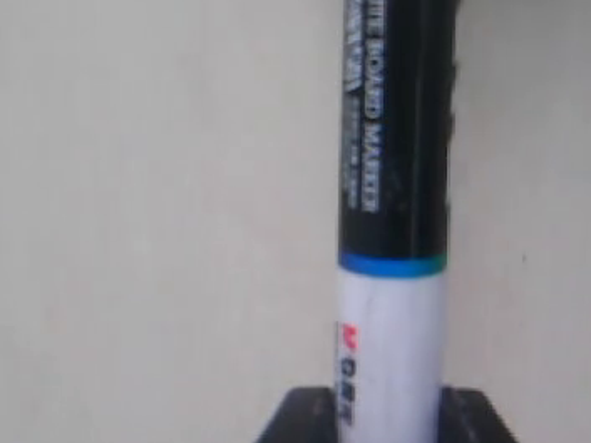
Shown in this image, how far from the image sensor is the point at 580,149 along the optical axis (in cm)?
14.0

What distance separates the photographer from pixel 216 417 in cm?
19.7

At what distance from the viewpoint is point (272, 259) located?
173 millimetres

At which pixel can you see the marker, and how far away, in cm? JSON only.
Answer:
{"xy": [392, 119], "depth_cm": 9.2}

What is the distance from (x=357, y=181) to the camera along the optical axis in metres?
0.097

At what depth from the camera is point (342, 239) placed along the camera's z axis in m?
0.101

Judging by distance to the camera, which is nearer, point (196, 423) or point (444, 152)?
point (444, 152)

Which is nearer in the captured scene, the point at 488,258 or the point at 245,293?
the point at 488,258

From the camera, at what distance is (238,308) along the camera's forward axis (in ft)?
0.595

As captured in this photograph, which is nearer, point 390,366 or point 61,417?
point 390,366

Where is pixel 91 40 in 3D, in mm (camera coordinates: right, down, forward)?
(-39, -35, 168)

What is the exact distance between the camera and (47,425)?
0.218 m

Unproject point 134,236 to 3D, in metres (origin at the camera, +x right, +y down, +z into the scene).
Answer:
(-0.034, 0.003, 0.184)

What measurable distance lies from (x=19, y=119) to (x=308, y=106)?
66mm

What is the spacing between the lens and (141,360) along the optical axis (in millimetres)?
198

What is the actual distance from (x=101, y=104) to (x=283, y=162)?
40mm

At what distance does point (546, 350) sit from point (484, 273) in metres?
0.020

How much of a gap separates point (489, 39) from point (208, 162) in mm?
62
